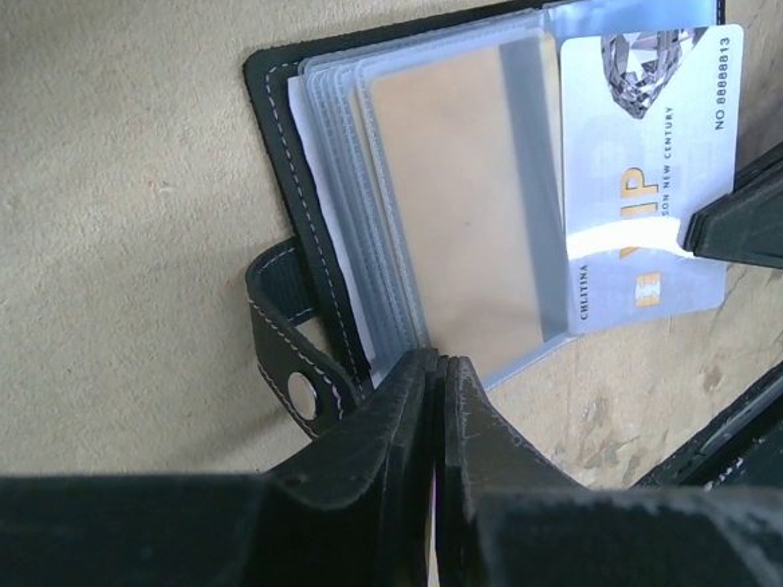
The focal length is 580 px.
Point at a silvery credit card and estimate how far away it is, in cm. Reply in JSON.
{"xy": [649, 145], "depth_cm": 16.0}
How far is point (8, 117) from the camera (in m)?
0.104
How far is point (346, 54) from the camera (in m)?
0.131
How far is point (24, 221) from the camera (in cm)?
11.0
